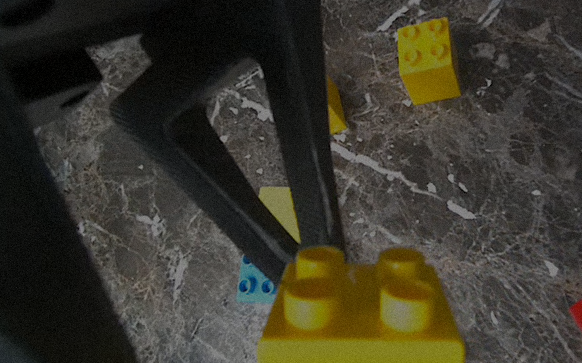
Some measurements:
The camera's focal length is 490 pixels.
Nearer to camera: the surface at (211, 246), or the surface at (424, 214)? surface at (424, 214)
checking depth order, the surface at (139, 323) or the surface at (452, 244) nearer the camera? surface at (452, 244)
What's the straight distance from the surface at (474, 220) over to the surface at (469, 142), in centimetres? 4.7
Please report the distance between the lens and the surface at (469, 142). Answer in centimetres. 29.7
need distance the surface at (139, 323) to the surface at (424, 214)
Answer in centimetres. 21.5
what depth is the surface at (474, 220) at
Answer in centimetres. 28.1
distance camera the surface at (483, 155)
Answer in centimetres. 29.0
